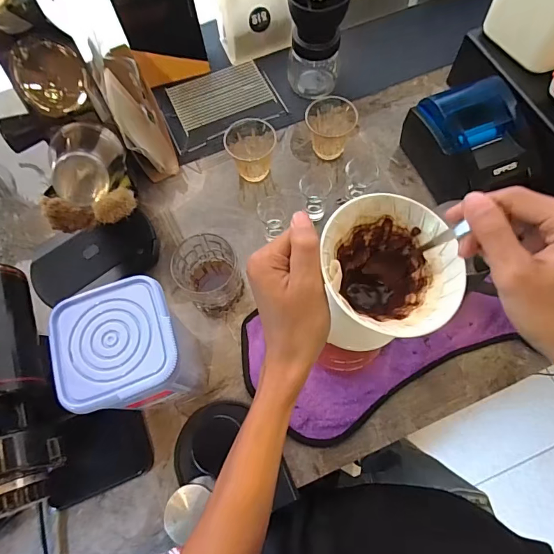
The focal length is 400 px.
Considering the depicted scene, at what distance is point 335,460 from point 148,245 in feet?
1.252

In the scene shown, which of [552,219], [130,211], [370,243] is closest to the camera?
[552,219]

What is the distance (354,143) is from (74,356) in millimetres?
518

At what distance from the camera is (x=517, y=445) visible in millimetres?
1225

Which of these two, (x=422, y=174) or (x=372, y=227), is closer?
(x=372, y=227)

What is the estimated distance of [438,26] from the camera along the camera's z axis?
2.158 feet

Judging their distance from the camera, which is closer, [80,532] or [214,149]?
[80,532]

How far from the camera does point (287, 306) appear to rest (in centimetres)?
28.6

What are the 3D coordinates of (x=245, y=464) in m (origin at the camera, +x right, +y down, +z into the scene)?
(-0.024, 0.139, 0.293)

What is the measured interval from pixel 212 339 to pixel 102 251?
0.676 feet

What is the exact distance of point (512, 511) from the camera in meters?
1.226

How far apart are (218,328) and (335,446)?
21.4 centimetres

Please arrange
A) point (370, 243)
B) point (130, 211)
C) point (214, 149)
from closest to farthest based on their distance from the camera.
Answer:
point (370, 243)
point (130, 211)
point (214, 149)

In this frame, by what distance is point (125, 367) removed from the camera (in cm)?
34.3

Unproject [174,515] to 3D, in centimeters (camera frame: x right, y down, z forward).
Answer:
(-10.0, 23.3, 38.6)

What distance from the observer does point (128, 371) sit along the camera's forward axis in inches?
13.42

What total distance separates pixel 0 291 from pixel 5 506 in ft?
0.616

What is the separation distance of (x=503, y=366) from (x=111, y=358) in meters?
0.465

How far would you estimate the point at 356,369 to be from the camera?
0.499 meters

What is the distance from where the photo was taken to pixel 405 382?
0.504 metres

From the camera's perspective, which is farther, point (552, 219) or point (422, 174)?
point (422, 174)

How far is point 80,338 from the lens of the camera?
1.152 ft

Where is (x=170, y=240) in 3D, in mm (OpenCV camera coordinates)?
(-162, -56, 602)
